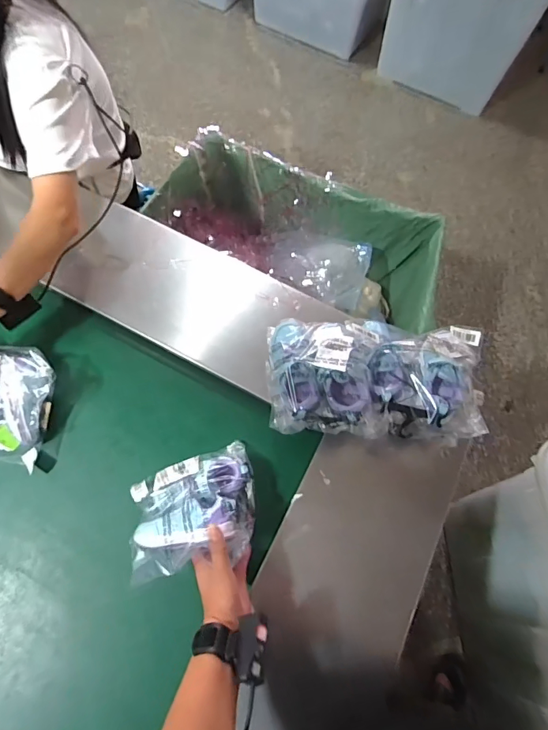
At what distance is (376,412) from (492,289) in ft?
4.695

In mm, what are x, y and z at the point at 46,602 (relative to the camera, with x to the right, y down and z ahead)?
(-358, 374, 682)

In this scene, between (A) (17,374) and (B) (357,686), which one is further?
(A) (17,374)

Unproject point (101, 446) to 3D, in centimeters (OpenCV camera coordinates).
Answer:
(-30.7, 14.4, 77.3)

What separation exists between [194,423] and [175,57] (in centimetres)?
221.1

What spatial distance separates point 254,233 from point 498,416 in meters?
1.183

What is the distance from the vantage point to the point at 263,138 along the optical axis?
2.092 meters

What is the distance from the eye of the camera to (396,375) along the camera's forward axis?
71.3 cm

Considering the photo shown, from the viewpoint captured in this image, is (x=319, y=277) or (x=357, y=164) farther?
(x=357, y=164)

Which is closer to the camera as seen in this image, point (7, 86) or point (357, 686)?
point (357, 686)

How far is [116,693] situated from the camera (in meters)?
0.679

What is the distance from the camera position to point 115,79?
6.977 feet

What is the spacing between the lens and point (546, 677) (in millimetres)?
923

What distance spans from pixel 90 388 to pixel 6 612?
14.68 inches

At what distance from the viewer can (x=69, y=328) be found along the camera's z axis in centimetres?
87.0

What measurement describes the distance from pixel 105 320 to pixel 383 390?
551mm

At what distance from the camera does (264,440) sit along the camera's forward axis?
78.9 cm

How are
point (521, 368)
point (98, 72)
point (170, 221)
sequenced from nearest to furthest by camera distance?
1. point (98, 72)
2. point (170, 221)
3. point (521, 368)

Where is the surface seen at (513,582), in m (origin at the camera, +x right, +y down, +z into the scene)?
(0.566, 0.515, 1.027)

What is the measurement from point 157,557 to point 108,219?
71.1 cm

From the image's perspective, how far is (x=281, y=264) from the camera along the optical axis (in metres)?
1.301

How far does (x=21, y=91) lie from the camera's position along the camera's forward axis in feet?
2.323

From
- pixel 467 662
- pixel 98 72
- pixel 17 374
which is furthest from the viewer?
pixel 467 662
